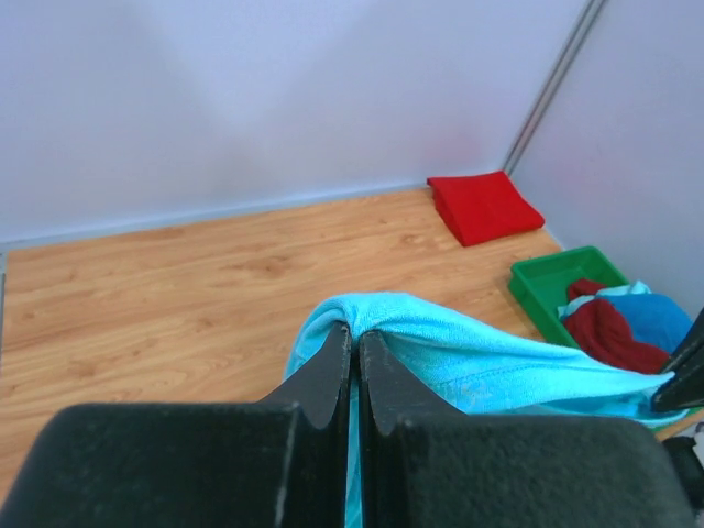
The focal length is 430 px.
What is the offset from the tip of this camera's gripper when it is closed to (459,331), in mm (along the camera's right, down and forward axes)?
(34, 1, -9)

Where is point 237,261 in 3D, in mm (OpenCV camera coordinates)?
(-233, -11, 818)

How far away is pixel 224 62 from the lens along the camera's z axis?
2.228 ft

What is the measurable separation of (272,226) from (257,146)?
163 mm

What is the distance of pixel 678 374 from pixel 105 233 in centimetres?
87.7

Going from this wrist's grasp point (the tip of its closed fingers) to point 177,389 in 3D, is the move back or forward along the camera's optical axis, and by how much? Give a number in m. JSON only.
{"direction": "forward", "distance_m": 0.492}

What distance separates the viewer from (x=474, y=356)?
0.491 feet

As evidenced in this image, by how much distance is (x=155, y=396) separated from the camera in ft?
2.063

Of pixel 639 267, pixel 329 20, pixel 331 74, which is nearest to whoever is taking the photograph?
pixel 329 20

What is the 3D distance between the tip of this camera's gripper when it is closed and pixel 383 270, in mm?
725

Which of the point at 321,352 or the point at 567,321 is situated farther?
the point at 567,321

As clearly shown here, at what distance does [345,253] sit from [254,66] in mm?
381

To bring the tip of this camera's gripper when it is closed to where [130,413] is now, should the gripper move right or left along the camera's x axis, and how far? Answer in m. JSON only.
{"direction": "left", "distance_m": 0.017}

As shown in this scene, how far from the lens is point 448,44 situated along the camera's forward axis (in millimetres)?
821

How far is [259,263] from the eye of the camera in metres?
0.824

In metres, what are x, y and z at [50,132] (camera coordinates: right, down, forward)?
(-0.476, -0.207, 0.652)

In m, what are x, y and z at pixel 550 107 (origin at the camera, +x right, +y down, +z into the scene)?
(0.465, -0.389, 1.036)

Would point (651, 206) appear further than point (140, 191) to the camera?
Yes

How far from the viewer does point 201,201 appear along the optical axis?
864 mm

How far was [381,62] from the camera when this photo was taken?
792mm

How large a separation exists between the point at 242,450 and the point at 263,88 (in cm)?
79.3

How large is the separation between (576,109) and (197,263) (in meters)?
0.894

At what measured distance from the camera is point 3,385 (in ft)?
1.967

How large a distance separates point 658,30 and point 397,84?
0.495 meters

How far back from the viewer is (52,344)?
0.649 m

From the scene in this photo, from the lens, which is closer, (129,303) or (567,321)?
(129,303)

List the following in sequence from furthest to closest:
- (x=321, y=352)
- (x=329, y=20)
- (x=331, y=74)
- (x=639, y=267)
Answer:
(x=639, y=267) > (x=331, y=74) > (x=329, y=20) > (x=321, y=352)
